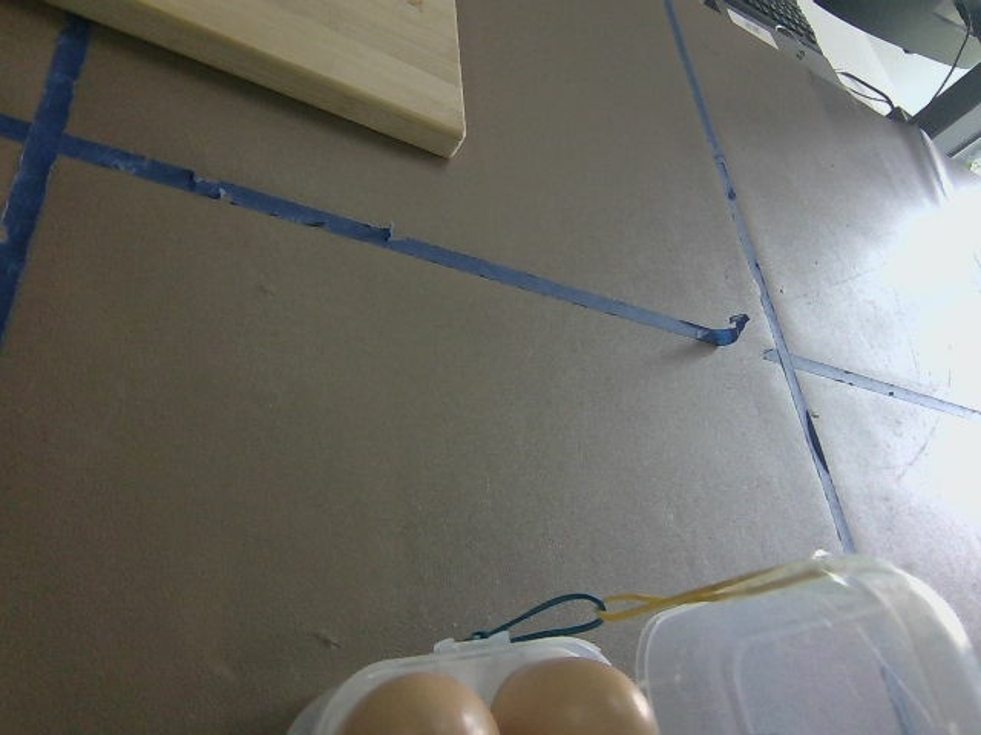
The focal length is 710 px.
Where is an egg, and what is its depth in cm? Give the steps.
Pixel: (420, 703)
Edge pixels: (357, 703), (483, 703)
Apparent span = 483 - 357 = 126 px
Physical span ≈ 3.2 cm
Distance from the camera = focal length * physical span / apparent span = 710 * 3.2 / 126 = 18.0 cm
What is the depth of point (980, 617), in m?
0.423
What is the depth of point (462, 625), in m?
0.245
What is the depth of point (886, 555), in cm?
40.2
